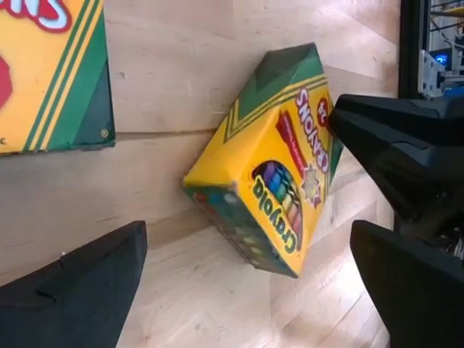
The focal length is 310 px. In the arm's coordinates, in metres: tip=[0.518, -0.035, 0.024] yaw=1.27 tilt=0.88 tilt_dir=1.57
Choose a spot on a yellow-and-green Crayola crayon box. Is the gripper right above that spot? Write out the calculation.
Yellow-and-green Crayola crayon box: at (257, 179)
Going straight down, the gripper lands at: (180, 214)
Offset right in the image ~ 0.014 m
Offset up in the image ~ 0.017 m
Image right, in the arm's axes = (cos(yaw), sin(yaw)) = (cos(1.27), sin(1.27)) = (0.296, 0.955)
Image up, in the arm's axes = (-sin(yaw), cos(yaw)) = (-0.955, 0.296)
Move = offset right * image right + offset up * image up = 0.014 * (0.296, 0.955) + 0.017 * (-0.955, 0.296) = (-0.012, 0.018) m
Goal = tip + move = (0.518, -0.035) + (-0.012, 0.018) = (0.506, -0.017) m
Distance to move = sqrt((-0.012)**2 + 0.018**2) = 0.022 m
Lined up (within 0.02 m)? 0.022 >= 0.02, so no
